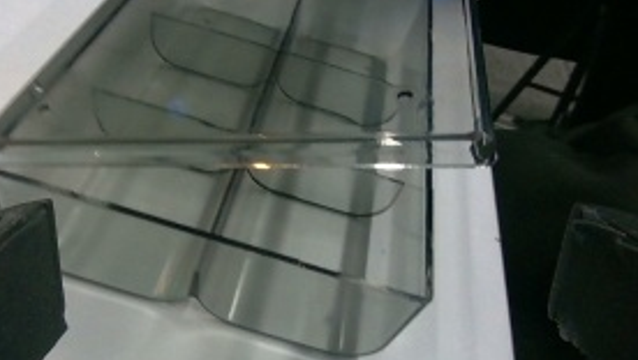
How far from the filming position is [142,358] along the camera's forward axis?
144mm

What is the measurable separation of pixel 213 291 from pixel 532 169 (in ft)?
0.568

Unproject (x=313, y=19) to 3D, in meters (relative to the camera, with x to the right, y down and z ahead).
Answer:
(-0.004, -0.086, 0.275)

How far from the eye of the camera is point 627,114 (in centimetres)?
28.9

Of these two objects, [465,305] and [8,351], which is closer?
[8,351]

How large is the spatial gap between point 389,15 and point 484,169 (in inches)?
3.65

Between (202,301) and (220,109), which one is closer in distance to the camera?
(202,301)

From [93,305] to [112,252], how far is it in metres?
0.025

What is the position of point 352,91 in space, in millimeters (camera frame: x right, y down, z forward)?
(14, -40, 232)

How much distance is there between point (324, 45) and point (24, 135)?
182mm

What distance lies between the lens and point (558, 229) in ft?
0.695

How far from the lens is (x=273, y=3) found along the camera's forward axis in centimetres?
27.0

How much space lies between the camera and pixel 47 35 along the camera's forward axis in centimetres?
23.1

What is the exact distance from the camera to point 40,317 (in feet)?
0.253

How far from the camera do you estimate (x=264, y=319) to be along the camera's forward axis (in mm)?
152

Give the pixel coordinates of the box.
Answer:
(232, 155)

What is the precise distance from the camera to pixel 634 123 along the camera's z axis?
26.2 centimetres

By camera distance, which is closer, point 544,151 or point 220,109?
point 220,109
